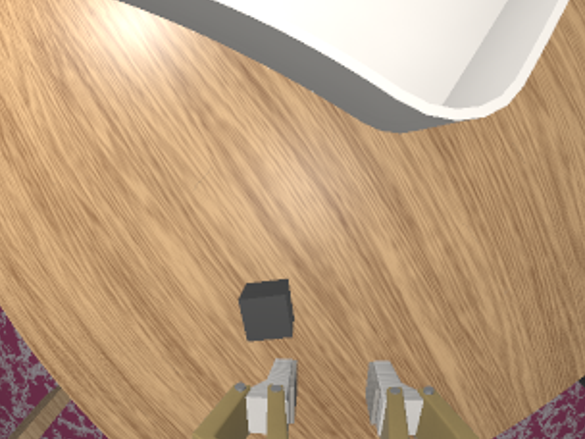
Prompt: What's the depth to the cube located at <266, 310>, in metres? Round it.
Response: Roughly 0.17 m.

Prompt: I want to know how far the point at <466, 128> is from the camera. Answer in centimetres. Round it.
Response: It's about 18 cm away.

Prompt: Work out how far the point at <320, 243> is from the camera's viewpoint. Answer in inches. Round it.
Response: Estimated at 8 in.

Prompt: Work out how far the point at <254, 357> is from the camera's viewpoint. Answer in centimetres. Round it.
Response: 21 cm or so.

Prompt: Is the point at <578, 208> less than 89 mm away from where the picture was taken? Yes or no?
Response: No

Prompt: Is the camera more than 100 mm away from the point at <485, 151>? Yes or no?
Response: Yes

